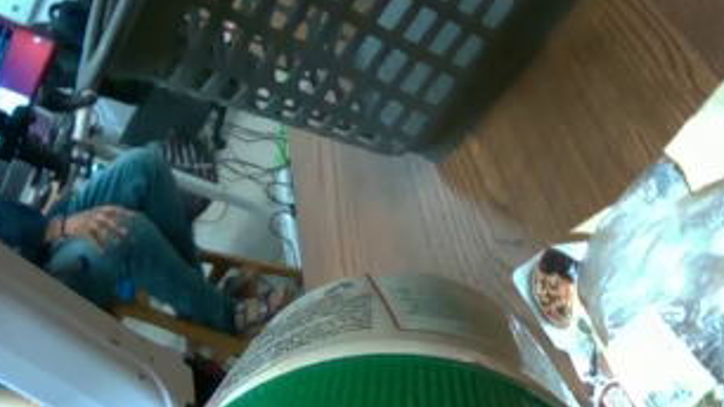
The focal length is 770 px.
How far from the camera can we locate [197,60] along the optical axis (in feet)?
1.737

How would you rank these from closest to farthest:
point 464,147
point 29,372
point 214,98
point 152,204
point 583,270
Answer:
point 583,270 < point 29,372 < point 214,98 < point 464,147 < point 152,204

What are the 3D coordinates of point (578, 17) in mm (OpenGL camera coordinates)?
(159, 135, -558)

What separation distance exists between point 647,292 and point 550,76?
24.2 centimetres

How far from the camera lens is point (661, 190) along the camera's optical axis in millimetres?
361

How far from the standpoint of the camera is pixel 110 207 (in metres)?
2.113

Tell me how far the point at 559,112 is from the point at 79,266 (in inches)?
66.58

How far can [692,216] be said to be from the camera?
34.9cm

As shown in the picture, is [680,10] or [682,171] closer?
[682,171]

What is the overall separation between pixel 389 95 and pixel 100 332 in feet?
0.873

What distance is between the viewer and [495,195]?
565 mm

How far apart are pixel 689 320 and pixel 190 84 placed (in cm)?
36.3

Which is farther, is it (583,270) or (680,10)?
(680,10)

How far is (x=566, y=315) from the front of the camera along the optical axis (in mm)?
403

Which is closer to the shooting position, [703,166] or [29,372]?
[703,166]

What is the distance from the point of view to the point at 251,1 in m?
0.516

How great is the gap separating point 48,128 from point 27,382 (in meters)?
2.325

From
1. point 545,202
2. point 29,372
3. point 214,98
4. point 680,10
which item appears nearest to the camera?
point 29,372

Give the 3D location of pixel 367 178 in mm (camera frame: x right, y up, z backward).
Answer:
(7, 24, -754)

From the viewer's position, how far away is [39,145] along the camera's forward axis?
2.534 m

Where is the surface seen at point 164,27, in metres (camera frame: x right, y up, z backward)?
(-0.124, 0.111, -0.501)

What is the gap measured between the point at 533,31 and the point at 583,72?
6.9cm

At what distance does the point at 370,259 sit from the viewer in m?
0.689
